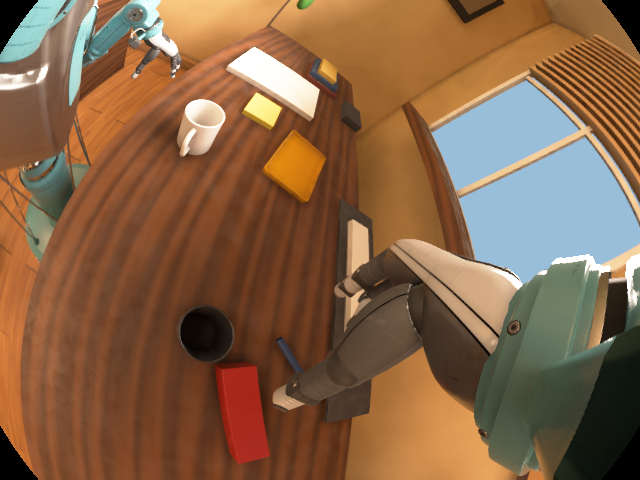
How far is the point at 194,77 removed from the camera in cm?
44.9

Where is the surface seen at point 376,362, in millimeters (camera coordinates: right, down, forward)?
(23, 49, 78)

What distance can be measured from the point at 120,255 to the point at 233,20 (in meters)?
1.878

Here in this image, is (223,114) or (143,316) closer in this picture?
(143,316)

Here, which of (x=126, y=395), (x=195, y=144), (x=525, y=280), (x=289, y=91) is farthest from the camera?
(x=289, y=91)

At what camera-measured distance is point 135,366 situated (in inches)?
8.49

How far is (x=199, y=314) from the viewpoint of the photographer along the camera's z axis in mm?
312

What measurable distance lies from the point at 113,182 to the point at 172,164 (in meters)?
0.129

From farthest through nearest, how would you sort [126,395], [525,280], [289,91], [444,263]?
1. [289,91]
2. [525,280]
3. [126,395]
4. [444,263]

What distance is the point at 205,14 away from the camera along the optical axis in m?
0.909

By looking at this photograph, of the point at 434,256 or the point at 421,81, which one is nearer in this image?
the point at 434,256

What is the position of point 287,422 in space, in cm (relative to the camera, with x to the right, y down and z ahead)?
(-6.4, 36.1, 33.4)

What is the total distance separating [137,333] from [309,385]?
0.316 metres

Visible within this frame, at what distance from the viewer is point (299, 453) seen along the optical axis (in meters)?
0.313

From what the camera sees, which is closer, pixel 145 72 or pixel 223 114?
pixel 223 114

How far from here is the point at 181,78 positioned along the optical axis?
41.9cm

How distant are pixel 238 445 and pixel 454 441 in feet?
2.945

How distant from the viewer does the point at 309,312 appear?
0.468 m

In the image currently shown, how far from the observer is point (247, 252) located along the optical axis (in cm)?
42.1

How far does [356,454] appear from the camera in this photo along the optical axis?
0.799m

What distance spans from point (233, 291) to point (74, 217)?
330mm

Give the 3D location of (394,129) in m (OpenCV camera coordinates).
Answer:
(0.620, -0.919, 1.628)

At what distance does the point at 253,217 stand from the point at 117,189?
288 millimetres
